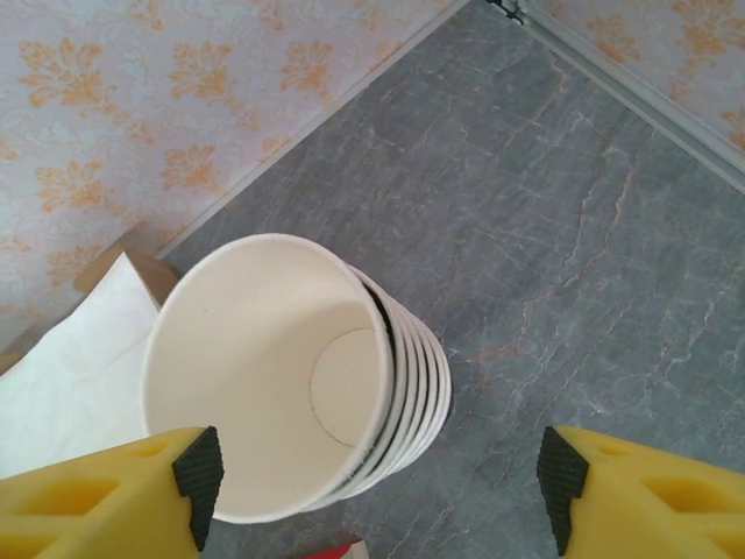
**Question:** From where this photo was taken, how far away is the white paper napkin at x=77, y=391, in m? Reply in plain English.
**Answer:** The distance between the lens and the white paper napkin at x=77, y=391 is 0.376 m.

